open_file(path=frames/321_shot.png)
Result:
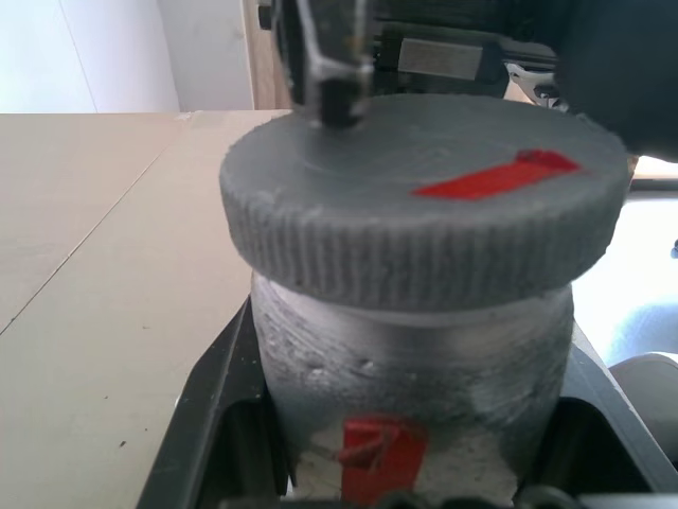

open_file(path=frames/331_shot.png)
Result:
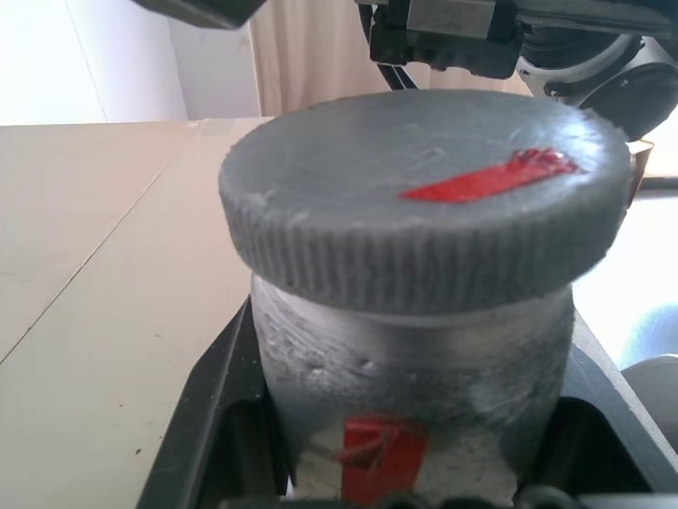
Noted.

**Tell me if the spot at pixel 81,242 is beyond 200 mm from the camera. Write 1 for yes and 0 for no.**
1

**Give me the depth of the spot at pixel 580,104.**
230 mm

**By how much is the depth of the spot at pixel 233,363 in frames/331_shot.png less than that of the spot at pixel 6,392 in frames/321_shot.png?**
169 mm

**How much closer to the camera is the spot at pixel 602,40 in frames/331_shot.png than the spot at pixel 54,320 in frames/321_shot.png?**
76 mm

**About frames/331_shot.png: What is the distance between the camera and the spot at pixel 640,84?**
218 mm

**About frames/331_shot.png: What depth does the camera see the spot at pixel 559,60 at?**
221 mm

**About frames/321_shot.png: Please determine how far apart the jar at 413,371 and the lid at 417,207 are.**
22 mm

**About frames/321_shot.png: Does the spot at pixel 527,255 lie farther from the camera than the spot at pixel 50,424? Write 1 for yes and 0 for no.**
0

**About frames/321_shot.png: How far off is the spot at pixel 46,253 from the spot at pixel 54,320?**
95 mm

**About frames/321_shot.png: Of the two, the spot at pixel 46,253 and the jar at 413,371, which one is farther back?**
The spot at pixel 46,253

